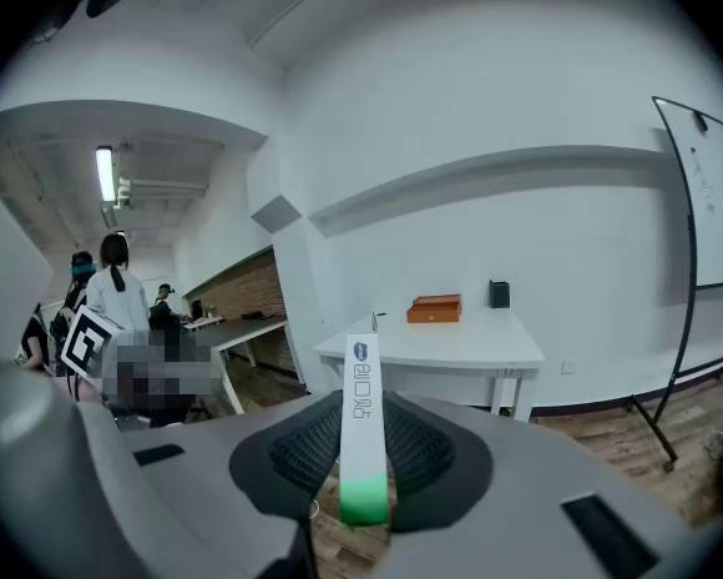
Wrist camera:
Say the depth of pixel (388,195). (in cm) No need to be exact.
96
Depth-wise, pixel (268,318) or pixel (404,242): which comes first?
pixel (404,242)
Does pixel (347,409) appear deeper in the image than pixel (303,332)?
No
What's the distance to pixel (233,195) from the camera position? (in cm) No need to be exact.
151
